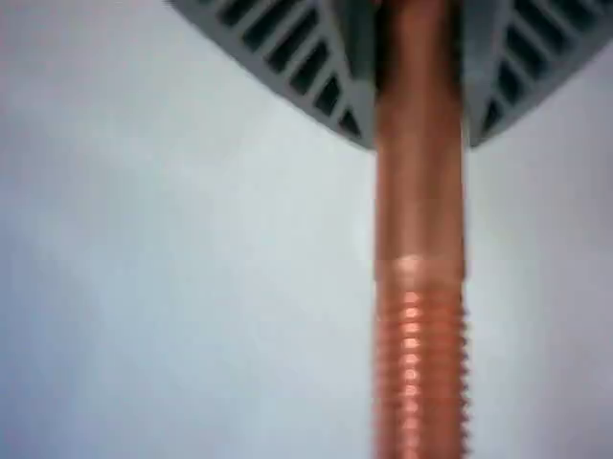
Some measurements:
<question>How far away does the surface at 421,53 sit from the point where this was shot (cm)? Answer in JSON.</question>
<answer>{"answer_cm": 7.8}</answer>
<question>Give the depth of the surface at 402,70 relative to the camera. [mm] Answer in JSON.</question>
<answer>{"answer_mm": 79}</answer>
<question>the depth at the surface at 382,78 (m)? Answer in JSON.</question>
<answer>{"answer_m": 0.080}</answer>
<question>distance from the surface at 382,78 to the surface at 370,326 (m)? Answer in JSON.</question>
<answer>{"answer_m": 0.106}</answer>
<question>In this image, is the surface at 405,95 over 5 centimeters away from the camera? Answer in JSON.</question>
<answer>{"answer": true}</answer>
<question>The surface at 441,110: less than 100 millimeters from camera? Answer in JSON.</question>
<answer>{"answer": true}</answer>
